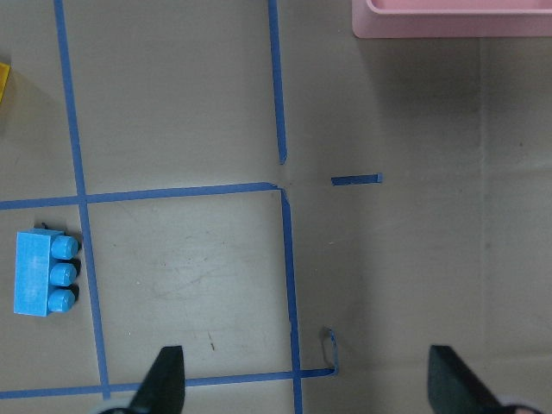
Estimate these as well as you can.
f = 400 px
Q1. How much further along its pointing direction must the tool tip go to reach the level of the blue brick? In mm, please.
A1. 284 mm

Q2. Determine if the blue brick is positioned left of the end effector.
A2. yes

